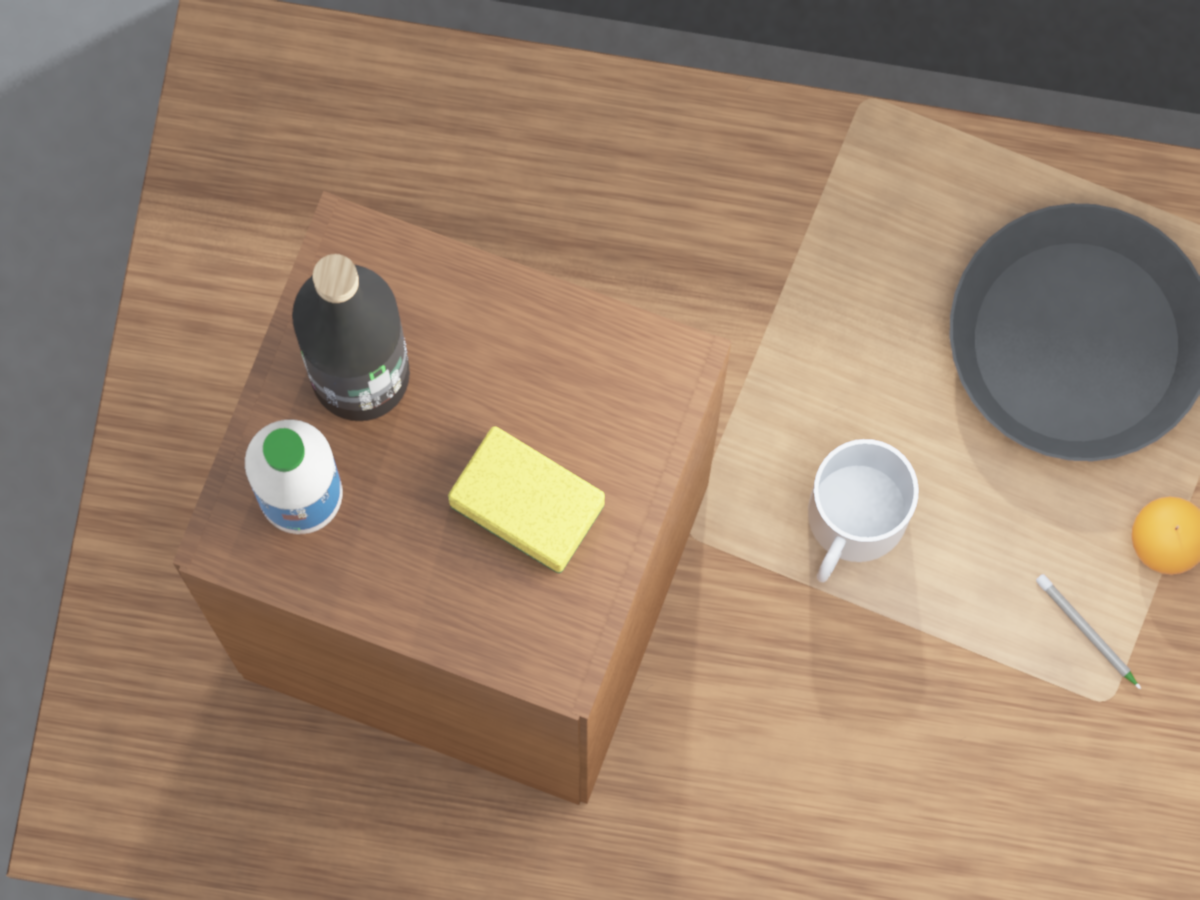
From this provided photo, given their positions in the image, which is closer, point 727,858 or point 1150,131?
point 727,858

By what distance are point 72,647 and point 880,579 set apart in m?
0.730

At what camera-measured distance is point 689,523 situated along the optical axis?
3.405 metres

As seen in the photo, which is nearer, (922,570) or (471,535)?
(471,535)

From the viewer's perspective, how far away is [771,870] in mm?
3434

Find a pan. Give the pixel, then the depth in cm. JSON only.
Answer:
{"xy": [1079, 332], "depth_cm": 352.9}

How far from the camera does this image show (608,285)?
354.2cm

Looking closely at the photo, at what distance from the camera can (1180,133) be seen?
4212mm

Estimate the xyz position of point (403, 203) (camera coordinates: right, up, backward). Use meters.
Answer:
(-0.181, 0.227, -3.557)

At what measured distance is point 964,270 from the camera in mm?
3499

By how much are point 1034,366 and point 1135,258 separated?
0.138m

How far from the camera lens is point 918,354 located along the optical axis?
352.9 centimetres

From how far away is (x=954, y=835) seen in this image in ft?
11.289

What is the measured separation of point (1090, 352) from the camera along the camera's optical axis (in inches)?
138.81

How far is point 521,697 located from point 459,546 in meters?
0.124

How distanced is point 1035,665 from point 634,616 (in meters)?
0.579

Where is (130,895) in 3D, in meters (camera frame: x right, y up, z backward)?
(-0.417, -0.396, -3.428)

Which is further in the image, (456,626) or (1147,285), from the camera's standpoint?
(1147,285)
